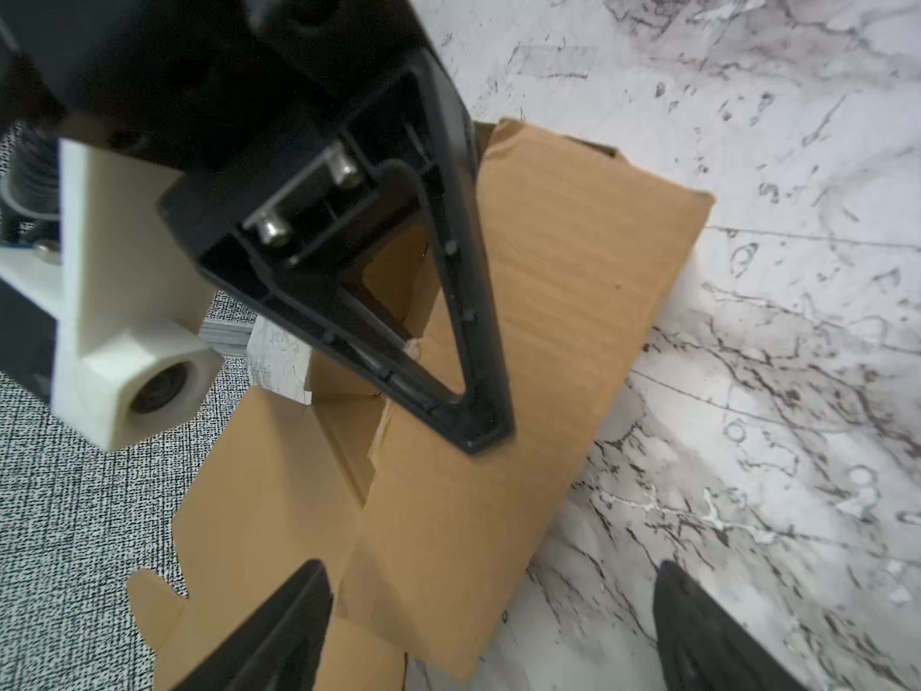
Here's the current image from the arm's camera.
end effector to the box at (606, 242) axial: 0.015 m
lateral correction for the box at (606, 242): right
